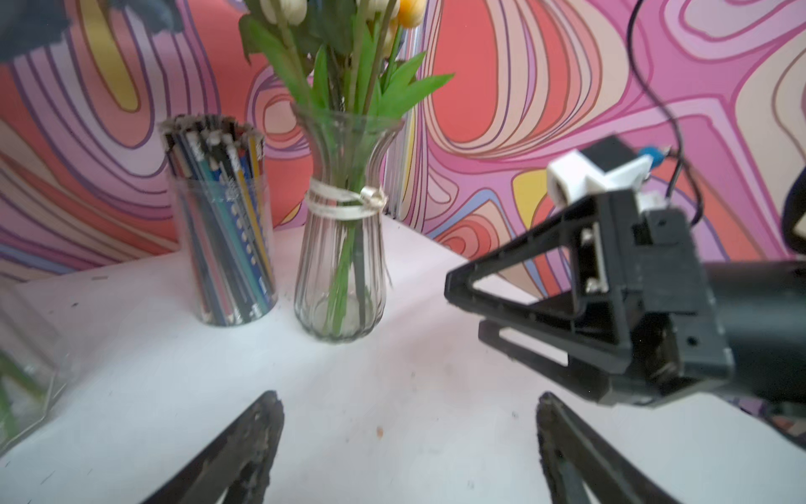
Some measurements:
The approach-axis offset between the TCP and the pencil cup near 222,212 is eighteen centimetres.
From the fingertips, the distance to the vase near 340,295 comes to twenty centimetres.
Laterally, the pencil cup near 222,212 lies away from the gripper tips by seventeen centimetres left.
